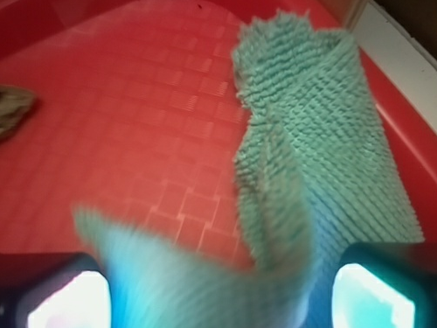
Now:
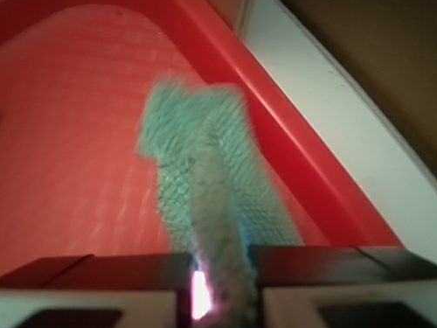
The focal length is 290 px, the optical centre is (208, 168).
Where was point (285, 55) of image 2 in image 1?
[395, 70]
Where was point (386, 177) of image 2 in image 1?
out of view
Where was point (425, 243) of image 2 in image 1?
out of view
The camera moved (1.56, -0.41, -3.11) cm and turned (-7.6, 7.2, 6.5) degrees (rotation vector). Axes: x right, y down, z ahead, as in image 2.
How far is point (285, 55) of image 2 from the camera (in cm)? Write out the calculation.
Same point in image 1: (395, 70)
Lens distortion: too large to triangulate
Estimated depth ≈ 14.0 cm
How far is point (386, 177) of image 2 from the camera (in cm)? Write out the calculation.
Same point in image 1: out of view, so can't triangulate
Estimated depth ≈ 13.1 cm
